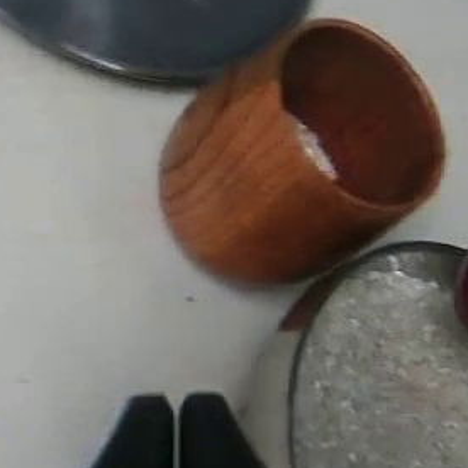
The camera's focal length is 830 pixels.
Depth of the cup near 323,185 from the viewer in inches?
Somewhere near 9.1 inches.

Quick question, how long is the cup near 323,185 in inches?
Around 3.7 inches, longest side.

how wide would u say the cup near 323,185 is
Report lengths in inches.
Maybe 2.6 inches.

